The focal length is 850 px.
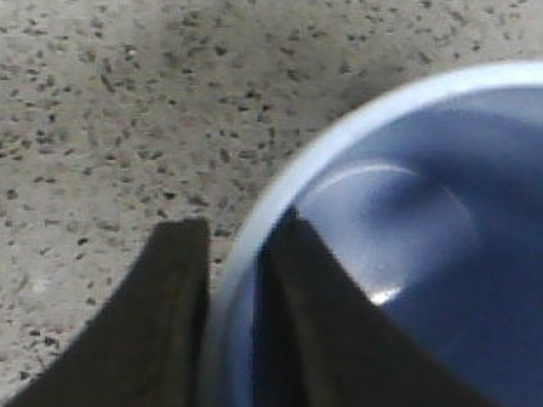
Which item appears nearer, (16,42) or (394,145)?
(394,145)

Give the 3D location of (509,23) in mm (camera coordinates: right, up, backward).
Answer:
(58, 44, -208)

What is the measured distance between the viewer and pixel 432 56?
0.20 m

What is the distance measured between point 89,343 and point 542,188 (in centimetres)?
10.1

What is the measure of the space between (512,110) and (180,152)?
8.6 centimetres

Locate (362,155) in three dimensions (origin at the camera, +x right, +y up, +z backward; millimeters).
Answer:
(19, 10, -178)

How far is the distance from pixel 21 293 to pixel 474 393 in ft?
0.45

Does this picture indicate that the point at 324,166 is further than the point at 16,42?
No

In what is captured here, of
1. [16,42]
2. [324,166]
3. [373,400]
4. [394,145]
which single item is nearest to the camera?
[373,400]

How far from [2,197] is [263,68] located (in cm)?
6.7

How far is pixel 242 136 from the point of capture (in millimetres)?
200

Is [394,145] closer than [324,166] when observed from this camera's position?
No

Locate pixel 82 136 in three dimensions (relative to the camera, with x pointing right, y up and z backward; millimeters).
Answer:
(-43, 15, -194)

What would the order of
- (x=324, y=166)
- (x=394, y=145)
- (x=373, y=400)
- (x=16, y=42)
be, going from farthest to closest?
1. (x=16, y=42)
2. (x=394, y=145)
3. (x=324, y=166)
4. (x=373, y=400)

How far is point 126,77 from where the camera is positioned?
0.638 ft

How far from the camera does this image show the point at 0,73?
0.624 ft

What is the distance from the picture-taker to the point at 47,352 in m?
0.20

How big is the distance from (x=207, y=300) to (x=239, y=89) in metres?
0.09

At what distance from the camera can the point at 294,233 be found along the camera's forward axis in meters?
0.12

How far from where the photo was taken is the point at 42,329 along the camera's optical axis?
0.20 meters

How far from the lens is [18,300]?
0.639ft

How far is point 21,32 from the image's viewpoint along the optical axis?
19.0cm

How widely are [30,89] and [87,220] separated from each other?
3.3 cm
